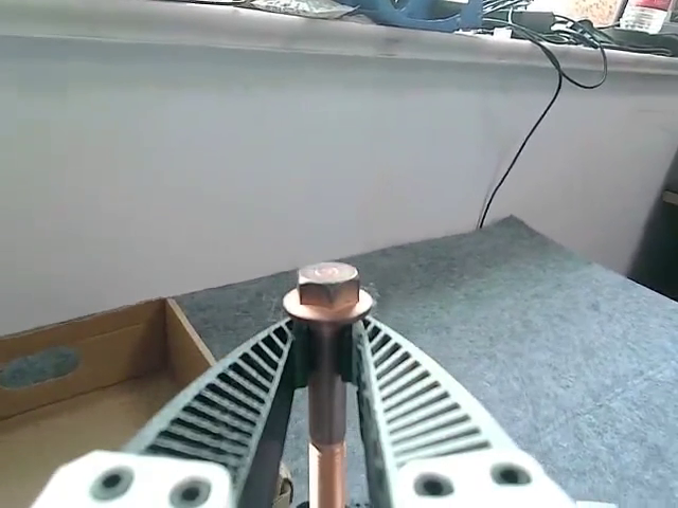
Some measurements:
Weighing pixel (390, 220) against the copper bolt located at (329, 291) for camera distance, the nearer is the copper bolt located at (329, 291).
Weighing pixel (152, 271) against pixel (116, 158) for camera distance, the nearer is pixel (116, 158).
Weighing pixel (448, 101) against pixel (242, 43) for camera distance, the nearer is pixel (242, 43).
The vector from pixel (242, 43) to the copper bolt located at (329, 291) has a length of 14.0 in.
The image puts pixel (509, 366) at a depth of 17.5 in.
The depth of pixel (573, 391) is 16.8 in.
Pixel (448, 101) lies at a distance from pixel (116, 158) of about 15.4 in.
